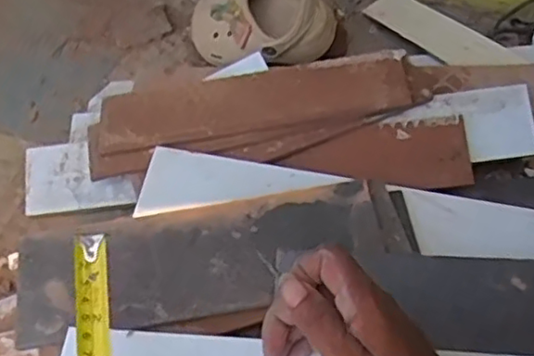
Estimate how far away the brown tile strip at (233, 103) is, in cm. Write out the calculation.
Endpoints: (96, 127), (409, 77)
Physical span ≈ 30.8 cm
Span in pixels = √((409 − 96)² + (127 − 77)²) = 317 px
Focal length ≈ 640 px
Depth = focal length × physical span / span in pixels = 640 × 30.8 / 317 = 62.2 cm
